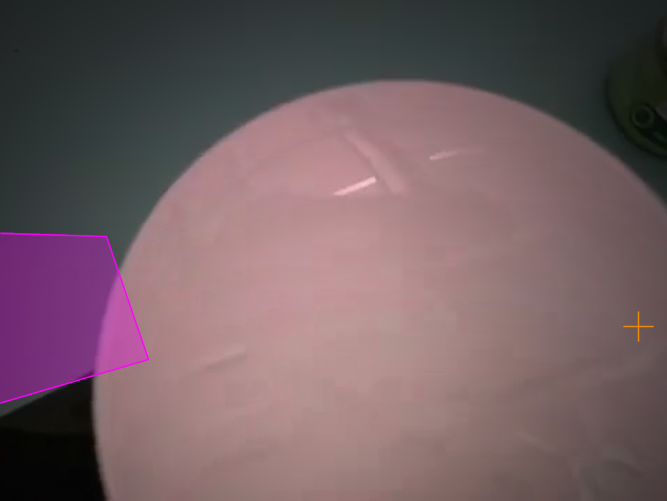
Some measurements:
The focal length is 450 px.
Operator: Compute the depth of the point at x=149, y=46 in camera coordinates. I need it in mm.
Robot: That's 171 mm.
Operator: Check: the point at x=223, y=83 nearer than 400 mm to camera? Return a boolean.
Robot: True
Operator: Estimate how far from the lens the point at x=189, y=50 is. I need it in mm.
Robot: Around 172 mm.
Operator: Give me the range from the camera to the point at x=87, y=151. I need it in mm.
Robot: Roughly 159 mm from the viewpoint.
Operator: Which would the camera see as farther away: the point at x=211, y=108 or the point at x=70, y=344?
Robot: I'd go with the point at x=211, y=108.
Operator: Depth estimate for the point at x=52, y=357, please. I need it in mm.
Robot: Roughly 141 mm from the viewpoint.
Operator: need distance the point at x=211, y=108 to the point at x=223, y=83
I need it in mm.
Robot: Approximately 11 mm.
